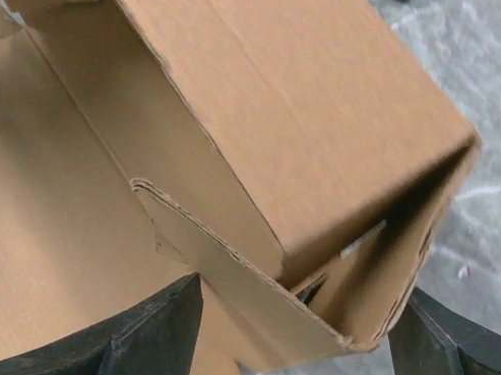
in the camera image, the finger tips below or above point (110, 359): Above.
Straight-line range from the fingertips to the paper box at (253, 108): 7 centimetres.
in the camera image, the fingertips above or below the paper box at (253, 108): Below.
